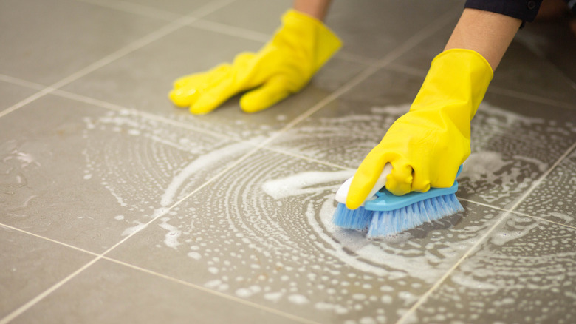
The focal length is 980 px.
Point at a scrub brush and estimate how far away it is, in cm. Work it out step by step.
Pixel: (394, 208)
Edges: (334, 214), (459, 202)
Apparent size = sqrt((459 - 334)^2 + (214 - 202)^2) = 126 px
True size ≈ 14.8 cm
Depth = focal length * true size / apparent size = 980 * 14.8 / 126 = 115.1 cm
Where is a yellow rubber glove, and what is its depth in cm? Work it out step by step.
Pixel: (262, 69)
Edges: (179, 106), (336, 36)
Apparent size = sqrt((336 - 179)^2 + (106 - 36)^2) = 172 px
True size ≈ 25.3 cm
Depth = focal length * true size / apparent size = 980 * 25.3 / 172 = 144.2 cm
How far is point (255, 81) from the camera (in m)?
1.436
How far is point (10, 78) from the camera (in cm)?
145.5
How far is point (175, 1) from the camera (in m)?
1.783
